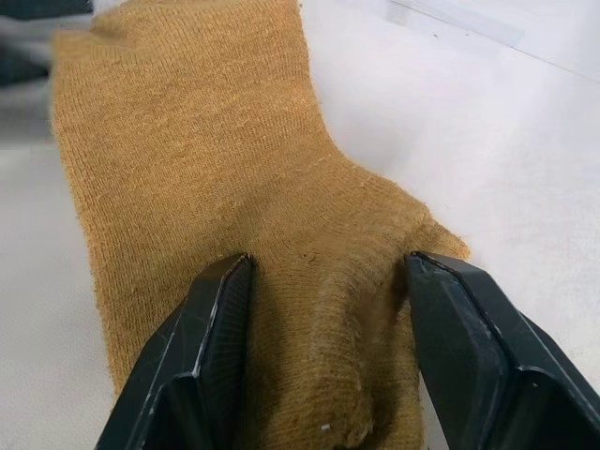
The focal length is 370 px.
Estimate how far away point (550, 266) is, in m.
0.113
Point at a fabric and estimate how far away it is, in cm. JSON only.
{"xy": [201, 157], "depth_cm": 11.1}
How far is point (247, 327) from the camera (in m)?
0.088
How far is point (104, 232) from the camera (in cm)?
9.5
